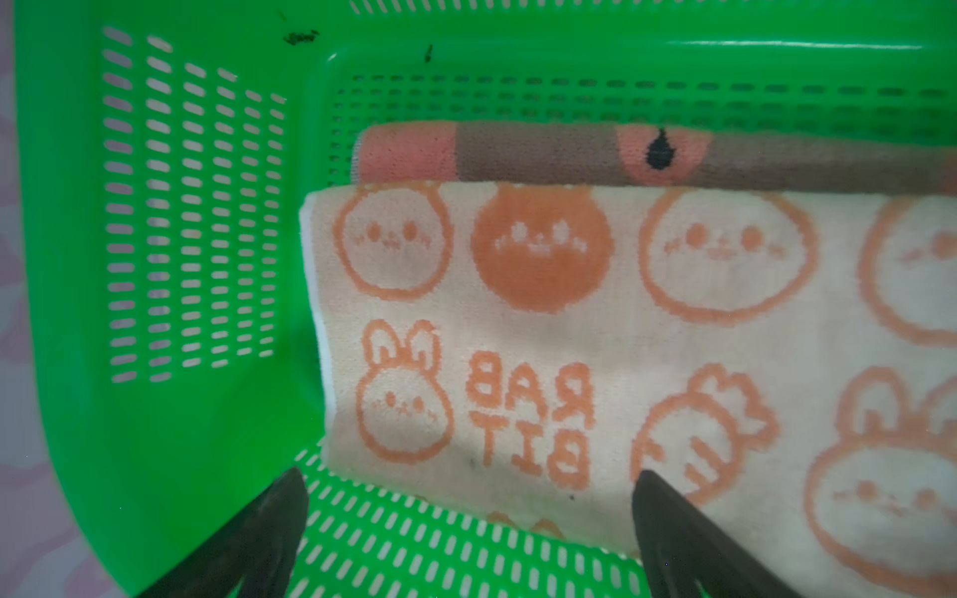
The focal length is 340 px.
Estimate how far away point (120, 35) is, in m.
0.110
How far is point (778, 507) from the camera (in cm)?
12.0
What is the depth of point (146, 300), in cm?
13.6
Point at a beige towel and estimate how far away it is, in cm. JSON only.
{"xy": [563, 339], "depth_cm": 12.9}
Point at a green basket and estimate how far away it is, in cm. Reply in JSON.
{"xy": [197, 110], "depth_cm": 13.6}
